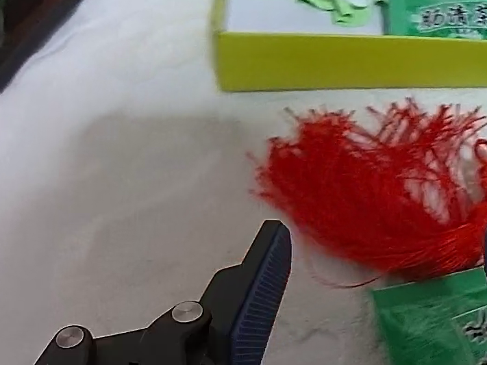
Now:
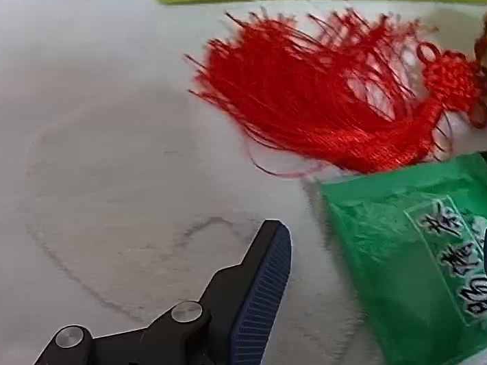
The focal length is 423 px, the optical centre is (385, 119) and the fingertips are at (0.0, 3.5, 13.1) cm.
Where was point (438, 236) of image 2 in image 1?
[480, 343]
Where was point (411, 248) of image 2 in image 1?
[454, 354]
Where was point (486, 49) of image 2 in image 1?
out of view
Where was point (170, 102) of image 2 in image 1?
[229, 200]
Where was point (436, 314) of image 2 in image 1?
out of view
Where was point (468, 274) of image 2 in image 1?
out of view
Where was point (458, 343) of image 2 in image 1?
out of view
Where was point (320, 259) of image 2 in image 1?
[368, 363]
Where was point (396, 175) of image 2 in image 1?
[446, 281]
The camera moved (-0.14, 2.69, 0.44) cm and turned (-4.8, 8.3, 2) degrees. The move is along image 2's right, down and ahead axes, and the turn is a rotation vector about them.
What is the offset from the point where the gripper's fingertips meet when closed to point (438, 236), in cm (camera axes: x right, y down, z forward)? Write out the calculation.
Match in image 1: (480, 343)
Lens distortion: too large to triangulate
Estimated depth ~ 13.3 cm
Right of the camera = (x - centre x) * depth / focal length = (438 - 385) * 13.3 / 423 = 1.7 cm
Down from the camera = (y - centre y) * depth / focal length = (236 - 119) * 13.3 / 423 = 3.7 cm
From the fingertips = (right, down, depth) - fingertips = (1.7, 3.7, 13.3) - (0.0, 3.5, 13.1) = (1.7, 0.2, 0.2) cm
Would the fingertips close on that exact spot? yes
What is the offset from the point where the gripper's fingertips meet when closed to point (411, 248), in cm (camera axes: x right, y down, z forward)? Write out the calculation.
Match in image 1: (454, 354)
Lens distortion: too large to triangulate
Estimated depth ~ 12.8 cm
Right of the camera = (x - centre x) * depth / focal length = (411 - 385) * 12.8 / 423 = 0.8 cm
Down from the camera = (y - centre y) * depth / focal length = (248 - 119) * 12.8 / 423 = 3.9 cm
From the fingertips = (right, down, depth) - fingertips = (0.8, 3.9, 12.8) - (0.0, 3.5, 13.1) = (0.8, 0.4, -0.3) cm
Would the fingertips close on that exact spot? yes
